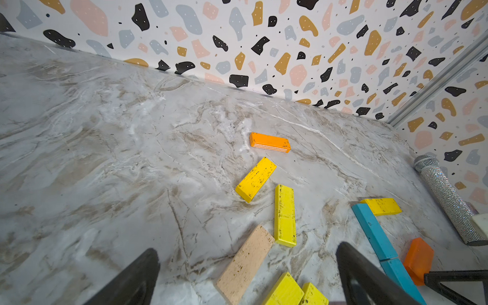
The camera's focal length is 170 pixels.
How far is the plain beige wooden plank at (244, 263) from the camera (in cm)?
18.8
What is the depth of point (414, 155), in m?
0.561
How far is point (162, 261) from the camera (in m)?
0.193
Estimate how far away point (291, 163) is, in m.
0.353
